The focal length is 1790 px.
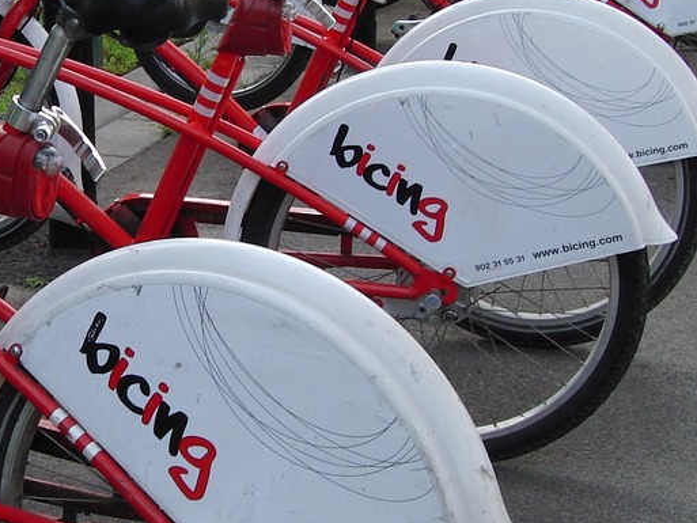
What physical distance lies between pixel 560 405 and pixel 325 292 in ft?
4.67

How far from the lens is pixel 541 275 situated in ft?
13.5

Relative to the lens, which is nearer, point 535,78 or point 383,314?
point 383,314

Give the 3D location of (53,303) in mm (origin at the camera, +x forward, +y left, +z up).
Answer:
(2599, 430, -62)

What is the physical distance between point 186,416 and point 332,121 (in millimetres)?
1285

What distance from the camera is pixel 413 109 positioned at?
144 inches

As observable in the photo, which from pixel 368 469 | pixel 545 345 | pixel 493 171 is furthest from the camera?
pixel 545 345

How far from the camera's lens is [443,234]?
12.1 ft

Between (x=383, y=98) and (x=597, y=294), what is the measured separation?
78 centimetres

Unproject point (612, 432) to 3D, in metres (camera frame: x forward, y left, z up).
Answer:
(4.14, -0.59, -0.38)

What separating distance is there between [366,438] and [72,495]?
1.83ft

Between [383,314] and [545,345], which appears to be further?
[545,345]

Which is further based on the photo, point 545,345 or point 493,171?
point 545,345

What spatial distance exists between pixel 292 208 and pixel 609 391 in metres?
0.76

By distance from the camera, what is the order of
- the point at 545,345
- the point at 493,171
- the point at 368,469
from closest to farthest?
1. the point at 368,469
2. the point at 493,171
3. the point at 545,345

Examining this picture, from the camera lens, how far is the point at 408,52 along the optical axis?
4417 mm

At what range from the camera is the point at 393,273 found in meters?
3.79

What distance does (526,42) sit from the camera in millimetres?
4305

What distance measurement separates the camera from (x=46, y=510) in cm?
317

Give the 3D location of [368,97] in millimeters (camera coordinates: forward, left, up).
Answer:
(3687, -41, 337)

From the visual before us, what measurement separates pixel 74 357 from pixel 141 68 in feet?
12.9

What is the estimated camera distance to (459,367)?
14.2 ft

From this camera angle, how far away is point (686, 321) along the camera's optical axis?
4.82 metres
